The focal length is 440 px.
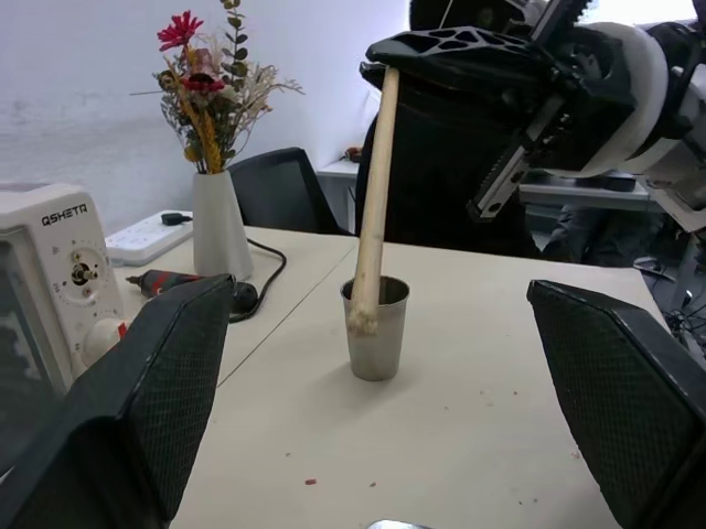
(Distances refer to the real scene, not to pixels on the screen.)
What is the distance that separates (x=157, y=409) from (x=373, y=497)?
266mm

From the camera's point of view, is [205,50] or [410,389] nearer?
[410,389]

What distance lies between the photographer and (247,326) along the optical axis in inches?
19.63

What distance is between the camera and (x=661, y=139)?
18.7 cm

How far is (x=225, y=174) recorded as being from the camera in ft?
1.87

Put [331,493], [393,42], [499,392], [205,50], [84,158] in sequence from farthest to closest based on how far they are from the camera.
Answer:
[84,158], [205,50], [499,392], [331,493], [393,42]

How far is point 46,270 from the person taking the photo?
262 millimetres

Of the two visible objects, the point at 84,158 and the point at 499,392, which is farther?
the point at 84,158

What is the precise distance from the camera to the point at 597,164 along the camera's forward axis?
7.38 inches

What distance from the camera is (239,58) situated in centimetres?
52.9

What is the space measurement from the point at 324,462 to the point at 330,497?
3.2 centimetres

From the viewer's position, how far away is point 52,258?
265mm

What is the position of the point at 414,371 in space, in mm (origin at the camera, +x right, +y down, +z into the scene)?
(67, 102, 413)

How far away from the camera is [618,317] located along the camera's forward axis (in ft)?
0.24

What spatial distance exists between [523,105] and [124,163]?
0.72 metres

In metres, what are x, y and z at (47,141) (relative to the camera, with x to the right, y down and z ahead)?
(-0.438, -0.185, 0.630)

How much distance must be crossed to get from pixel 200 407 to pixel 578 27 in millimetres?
212

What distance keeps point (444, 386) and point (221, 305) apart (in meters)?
0.34

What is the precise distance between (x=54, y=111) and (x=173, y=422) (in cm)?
74.2

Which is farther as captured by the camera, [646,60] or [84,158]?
[84,158]

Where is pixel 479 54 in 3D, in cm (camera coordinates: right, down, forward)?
(4.9, -7.7, 15.4)

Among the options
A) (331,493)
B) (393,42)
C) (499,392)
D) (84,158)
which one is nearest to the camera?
(393,42)

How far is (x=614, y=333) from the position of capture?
0.238ft
